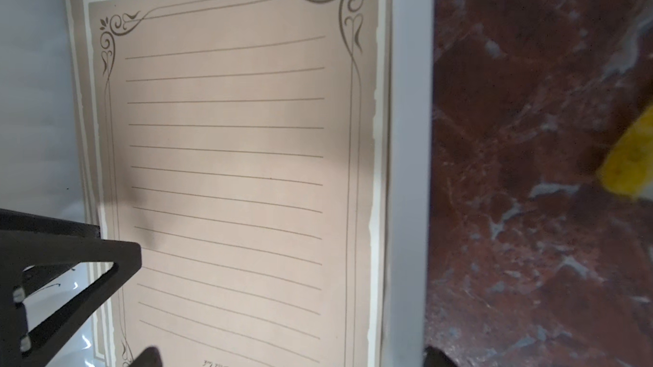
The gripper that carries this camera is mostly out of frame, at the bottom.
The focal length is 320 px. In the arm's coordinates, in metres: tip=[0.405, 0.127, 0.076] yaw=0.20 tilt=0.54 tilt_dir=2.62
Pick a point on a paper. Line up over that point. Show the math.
Paper: at (234, 80)
Going straight down, the gripper lands at: (345, 278)
Gap right in the image ~ -0.056 m
Gap up in the image ~ 0.087 m
Image right, in the arm's axes = (cos(yaw), sin(yaw)) = (cos(0.20), sin(0.20)) = (0.980, 0.199)
Image up, in the arm's axes = (-sin(yaw), cos(yaw)) = (-0.199, 0.980)
Move = gap right * image right + gap up * image up = -0.056 * (0.980, 0.199) + 0.087 * (-0.199, 0.980) = (-0.072, 0.074) m
Goal = tip + move = (0.405, 0.127) + (-0.072, 0.074) = (0.333, 0.201) m
Distance to move = sqrt((-0.072)**2 + 0.074**2) = 0.103 m
Already lined up (within 0.02 m)? 0.103 >= 0.02, so no
